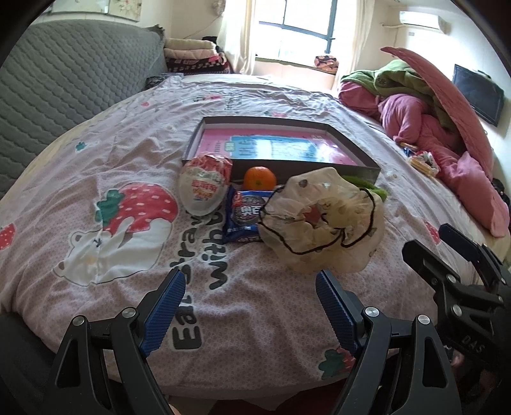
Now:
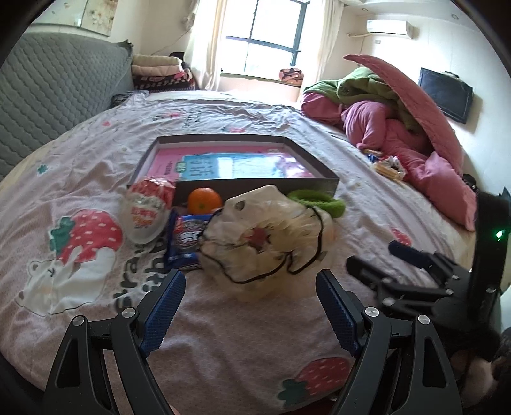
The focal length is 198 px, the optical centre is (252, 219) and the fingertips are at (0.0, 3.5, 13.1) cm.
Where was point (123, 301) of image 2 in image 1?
[182, 269]
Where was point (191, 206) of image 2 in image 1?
[248, 183]
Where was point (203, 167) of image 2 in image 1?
[252, 148]
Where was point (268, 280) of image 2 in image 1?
[323, 252]
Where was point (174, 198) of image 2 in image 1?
[231, 174]
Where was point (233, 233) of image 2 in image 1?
[292, 209]
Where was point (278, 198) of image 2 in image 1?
[336, 179]
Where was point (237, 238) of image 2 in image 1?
[296, 214]
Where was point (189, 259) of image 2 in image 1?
[249, 231]
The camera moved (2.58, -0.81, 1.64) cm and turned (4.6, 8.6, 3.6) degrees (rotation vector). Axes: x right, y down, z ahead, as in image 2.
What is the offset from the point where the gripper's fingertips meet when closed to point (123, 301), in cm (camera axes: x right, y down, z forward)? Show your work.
In image 1: (182, 269)
Lens distortion: too large to triangulate
Estimated depth ≈ 12.5 cm
Right of the camera ≈ -10.5 cm
Down from the camera ≈ 6.7 cm
From the fingertips = (right, down, depth) - fingertips = (-10.5, 6.7, 12.5) - (0.0, 3.5, 13.1) = (-10.5, 3.2, -0.6) cm
Would the fingertips close on that exact spot? no
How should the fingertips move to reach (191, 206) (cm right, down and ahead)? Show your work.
In image 1: (248, 183)
Lens distortion: too large to triangulate
Estimated depth ≈ 21.0 cm
Right of the camera ≈ -6.7 cm
Down from the camera ≈ -1.4 cm
From the fingertips = (right, down, depth) - fingertips = (-6.7, -1.4, 21.0) - (0.0, 3.5, 13.1) = (-6.7, -4.9, 7.9) cm
Would the fingertips close on that exact spot? no
